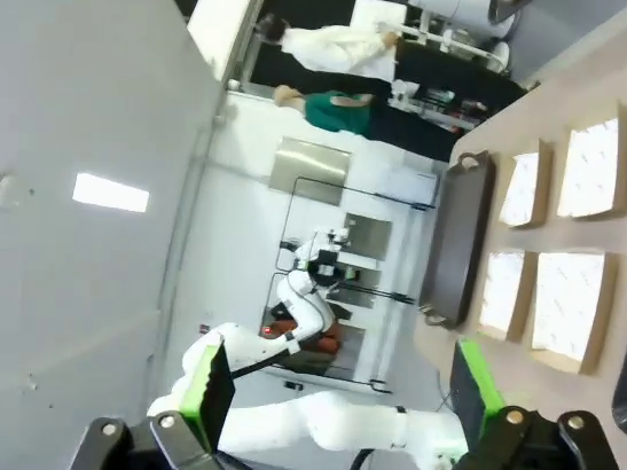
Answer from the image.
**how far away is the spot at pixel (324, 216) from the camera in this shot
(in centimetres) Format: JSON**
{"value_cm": 449}

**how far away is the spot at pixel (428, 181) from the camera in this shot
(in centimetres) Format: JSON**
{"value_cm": 450}

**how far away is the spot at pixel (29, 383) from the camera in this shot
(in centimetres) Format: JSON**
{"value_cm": 201}

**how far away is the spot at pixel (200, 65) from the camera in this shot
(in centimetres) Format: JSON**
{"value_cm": 377}

